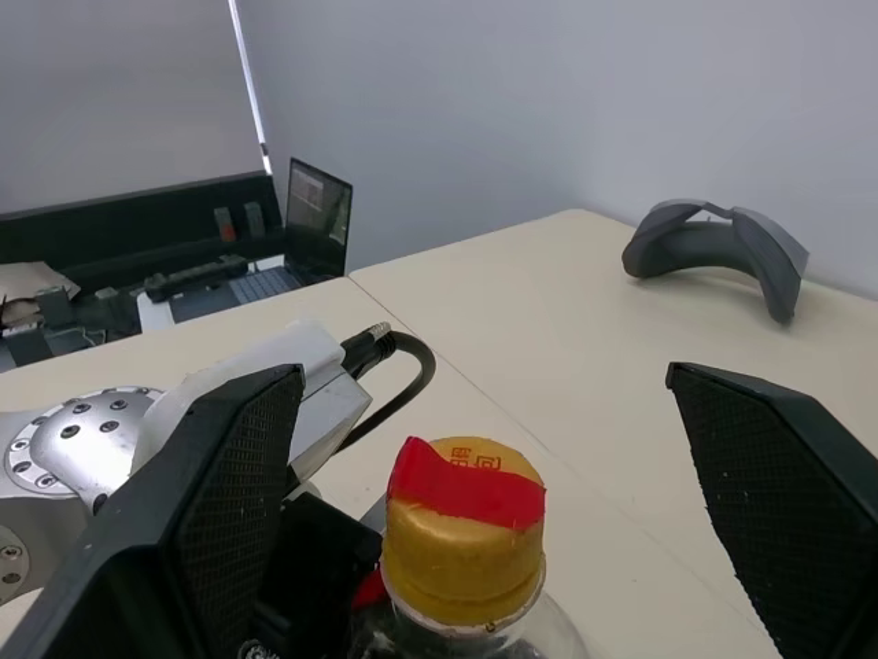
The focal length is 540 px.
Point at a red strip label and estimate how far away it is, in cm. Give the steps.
Position in the image: (480, 493)
Edge pixels: (394, 466), (544, 508)
Apparent span = √((544 − 394)² + (508 − 466)²) = 156 px
Physical span ≈ 2.7 cm
Distance = focal length × physical span ÷ apparent span = 540 × 2.7 ÷ 156 = 9.3 cm
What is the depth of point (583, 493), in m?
0.34
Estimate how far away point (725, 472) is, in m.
0.08
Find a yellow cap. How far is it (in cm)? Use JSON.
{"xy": [468, 573], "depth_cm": 8.5}
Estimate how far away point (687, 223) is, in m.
0.57
